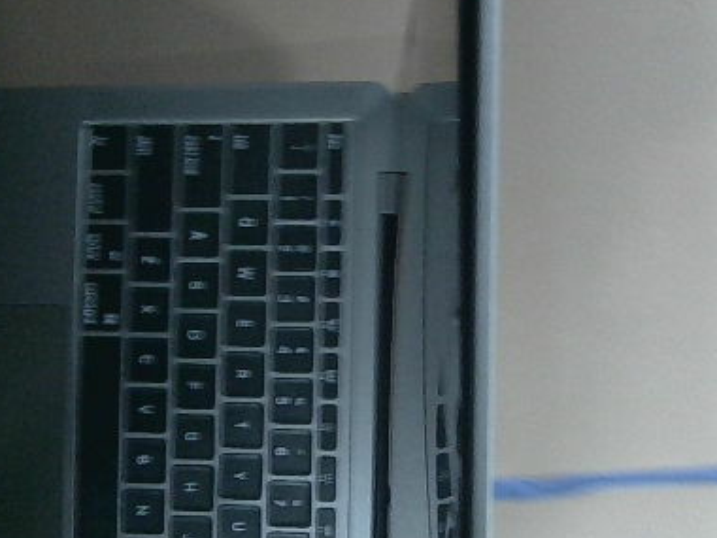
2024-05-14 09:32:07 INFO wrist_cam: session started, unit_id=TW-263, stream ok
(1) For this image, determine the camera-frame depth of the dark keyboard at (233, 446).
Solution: 33.2 centimeters.
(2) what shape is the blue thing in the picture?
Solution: It's a long, thin strip, like a cable or cord.
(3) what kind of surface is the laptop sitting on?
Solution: It's on a plain beige or tan surface.
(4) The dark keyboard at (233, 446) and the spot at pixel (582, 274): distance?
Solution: 16.3 centimeters.
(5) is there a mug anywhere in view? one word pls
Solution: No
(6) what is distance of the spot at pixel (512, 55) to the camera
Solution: 38.0 centimeters.
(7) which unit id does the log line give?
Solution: The unit id is TW-263.
